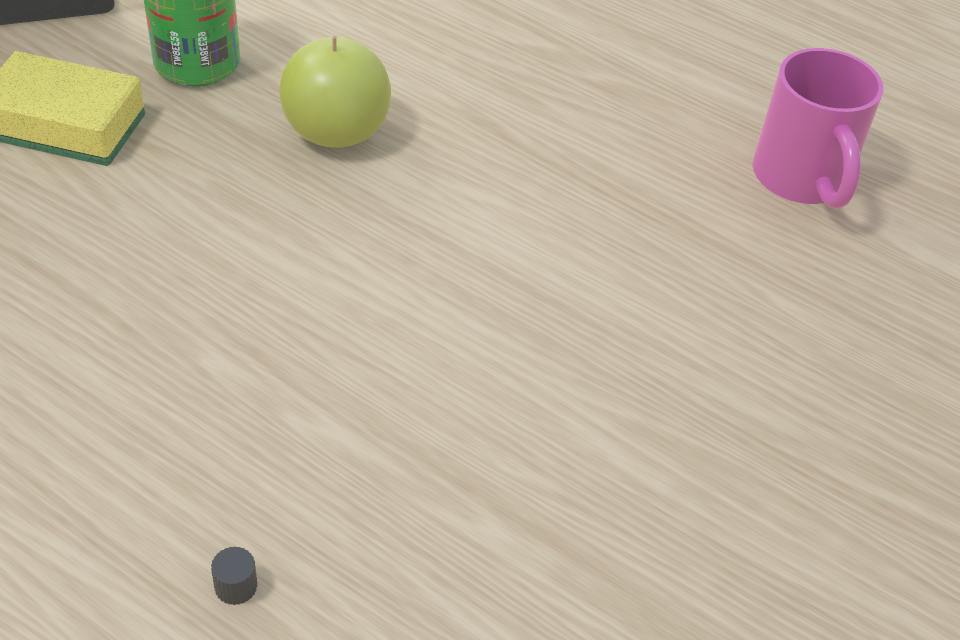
1. I need the actual distance from the sponge at <67, 108> to the cap at <234, 575>, not the on-screen one. Tell me briefly.
Roughly 0.357 meters in a straight line.
2. Say the depth of the mug at <814, 132>. Tell me briefly.
Somewhere near 0.800 meters.
3. The cap at <234, 575> and the sponge at <67, 108>: which one is nearer to the camera? Answer in a sentence.
The cap is closer to the camera.
